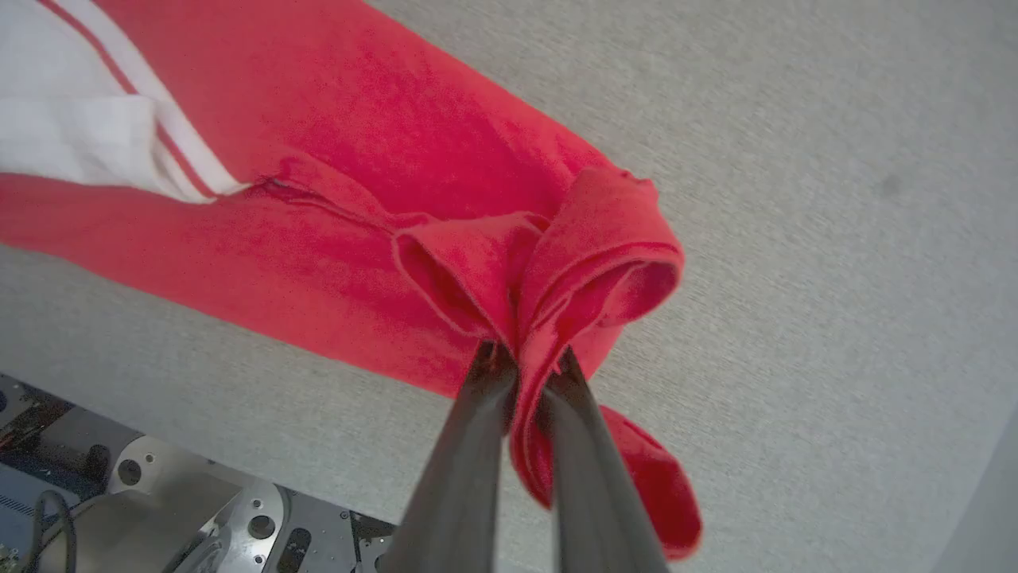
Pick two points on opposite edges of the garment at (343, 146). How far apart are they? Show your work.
Real size ≈ 14.9 cm
Opposite edges: (255, 330), (402, 27)
Size in the image = √((402 - 255)² + (330 - 27)²) = 337 px
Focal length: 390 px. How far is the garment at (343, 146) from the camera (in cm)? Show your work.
Depth = focal length × real size / size in the image = 390 × 14.9 / 337 = 17.2 cm
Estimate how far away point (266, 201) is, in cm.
16.6
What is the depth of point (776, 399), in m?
0.205
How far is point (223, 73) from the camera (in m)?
0.154
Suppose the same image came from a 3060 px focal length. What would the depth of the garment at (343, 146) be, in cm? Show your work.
Depth = focal length × real size / size in the image = 3060 × 14.9 / 337 = 135.3 cm
